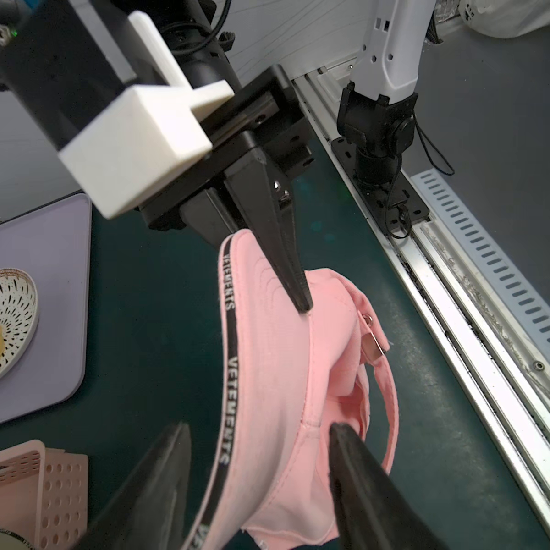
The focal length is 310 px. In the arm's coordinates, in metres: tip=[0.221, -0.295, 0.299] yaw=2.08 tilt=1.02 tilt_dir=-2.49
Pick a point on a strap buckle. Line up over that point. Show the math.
Strap buckle: pixel (372, 340)
Spot straight below the gripper: (259, 439)
Gap right in the image ≈ 0.059 m
Gap up in the image ≈ 0.075 m
Image right, in the arm's axes = (cos(yaw), sin(yaw)) = (cos(2.08), sin(2.08)) = (-0.487, 0.873)
Image up, in the arm's axes = (-sin(yaw), cos(yaw)) = (-0.873, -0.487)
Move = gap right · image right + gap up · image up = 0.059 · (-0.487, 0.873) + 0.075 · (-0.873, -0.487) = (-0.094, 0.015) m
Target = tip + move = (0.221, -0.295) + (-0.094, 0.015) = (0.127, -0.280) m
Distance to move = √((-0.094)² + 0.015²) = 0.095 m
Lined up before the move (within 0.02 m)? 0.095 ≥ 0.02, so no
